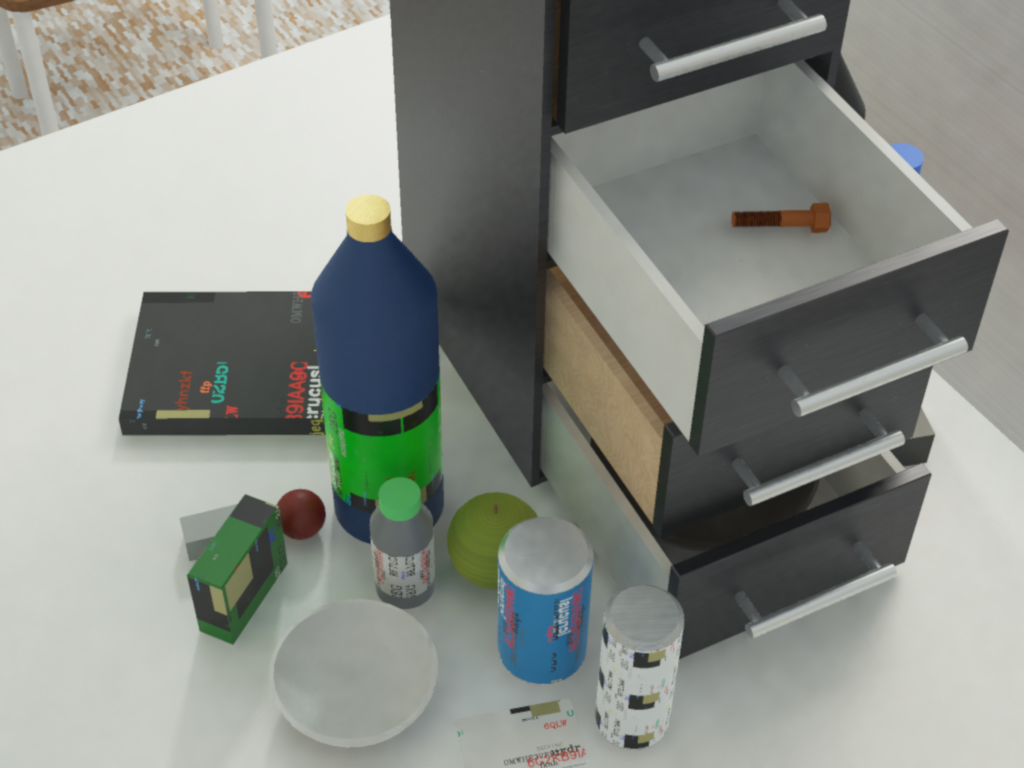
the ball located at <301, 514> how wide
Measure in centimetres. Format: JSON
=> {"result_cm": 3.4}
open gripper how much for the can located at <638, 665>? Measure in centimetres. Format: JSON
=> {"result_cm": 5.1}
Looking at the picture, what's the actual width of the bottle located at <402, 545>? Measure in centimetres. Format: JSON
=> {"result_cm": 4.5}
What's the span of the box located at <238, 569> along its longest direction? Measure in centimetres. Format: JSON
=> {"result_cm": 10.7}
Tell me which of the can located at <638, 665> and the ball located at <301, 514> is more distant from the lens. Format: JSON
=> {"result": "ball"}
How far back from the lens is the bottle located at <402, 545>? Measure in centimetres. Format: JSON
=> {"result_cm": 120.0}
